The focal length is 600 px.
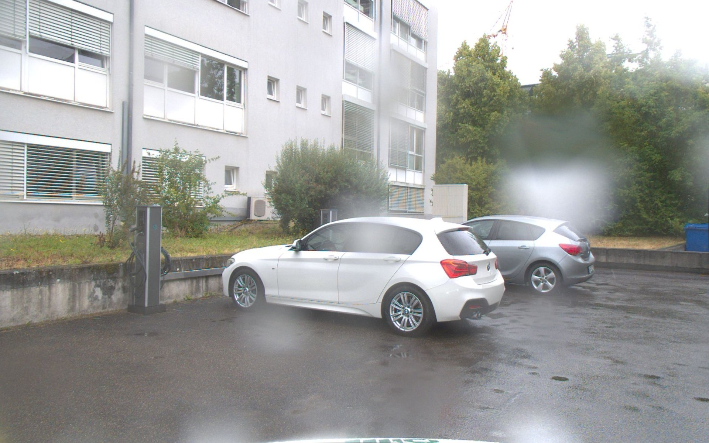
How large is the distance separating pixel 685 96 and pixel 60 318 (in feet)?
78.4

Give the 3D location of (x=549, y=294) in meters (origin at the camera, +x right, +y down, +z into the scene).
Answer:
(3.71, 1.43, 11.67)

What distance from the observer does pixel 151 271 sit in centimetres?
844

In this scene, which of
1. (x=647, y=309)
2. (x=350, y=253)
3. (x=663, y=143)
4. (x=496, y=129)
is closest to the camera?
(x=350, y=253)

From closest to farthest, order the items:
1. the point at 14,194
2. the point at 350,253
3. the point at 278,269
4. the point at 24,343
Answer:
the point at 24,343
the point at 350,253
the point at 278,269
the point at 14,194

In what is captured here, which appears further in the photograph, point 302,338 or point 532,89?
point 532,89

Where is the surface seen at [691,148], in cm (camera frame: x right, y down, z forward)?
(1240, -246, 2232)

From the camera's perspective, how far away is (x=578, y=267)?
11.4 meters

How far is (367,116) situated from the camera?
26.4m

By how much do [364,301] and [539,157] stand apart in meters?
34.5

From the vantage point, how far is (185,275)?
9.62 meters

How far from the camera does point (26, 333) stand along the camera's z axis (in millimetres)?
7083

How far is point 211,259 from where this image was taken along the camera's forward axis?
33.3 ft

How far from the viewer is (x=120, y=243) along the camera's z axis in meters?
10.4

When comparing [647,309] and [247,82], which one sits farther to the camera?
[247,82]

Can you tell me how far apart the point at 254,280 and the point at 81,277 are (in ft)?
7.52

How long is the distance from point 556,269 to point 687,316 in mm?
2461

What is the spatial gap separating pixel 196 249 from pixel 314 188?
4507 millimetres

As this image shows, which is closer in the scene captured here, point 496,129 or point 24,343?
point 24,343

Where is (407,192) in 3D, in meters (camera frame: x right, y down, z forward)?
(2.37, -1.22, 30.22)

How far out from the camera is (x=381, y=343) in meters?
7.62

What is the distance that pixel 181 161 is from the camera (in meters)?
16.8

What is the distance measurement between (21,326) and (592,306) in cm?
872
